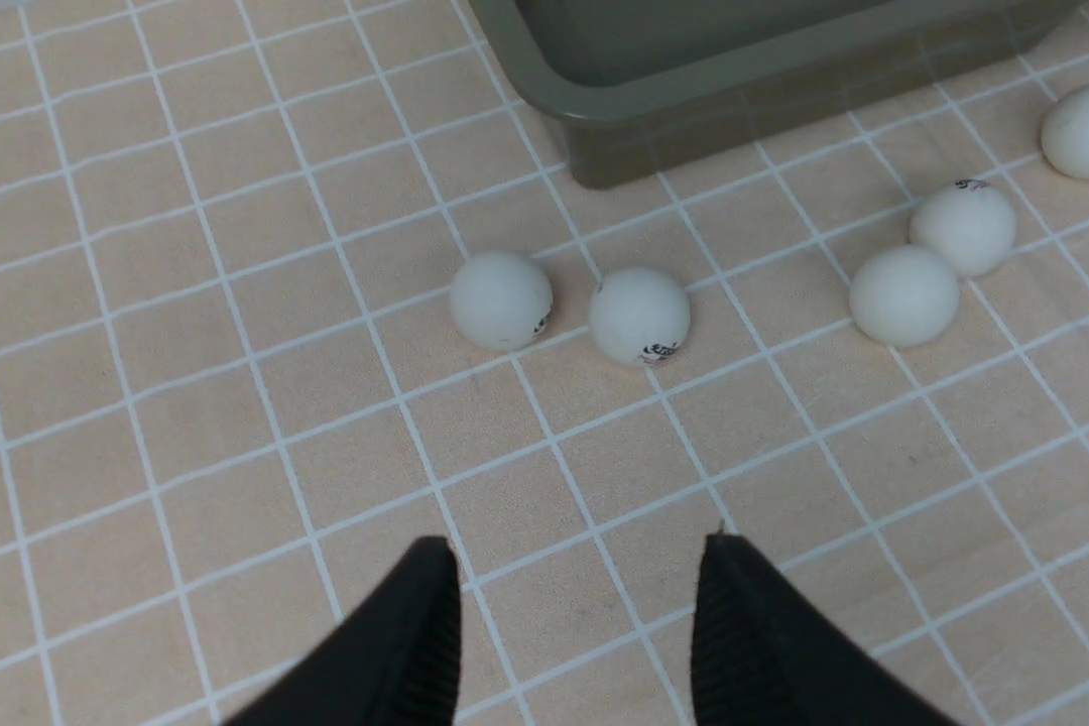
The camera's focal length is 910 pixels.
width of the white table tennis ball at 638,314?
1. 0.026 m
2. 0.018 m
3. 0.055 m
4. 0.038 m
4
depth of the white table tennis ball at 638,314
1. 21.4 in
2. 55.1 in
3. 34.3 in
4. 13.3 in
4
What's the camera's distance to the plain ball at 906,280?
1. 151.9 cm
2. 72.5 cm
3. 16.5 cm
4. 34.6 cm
4
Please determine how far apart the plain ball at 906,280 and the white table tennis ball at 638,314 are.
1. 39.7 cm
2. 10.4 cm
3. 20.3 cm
2
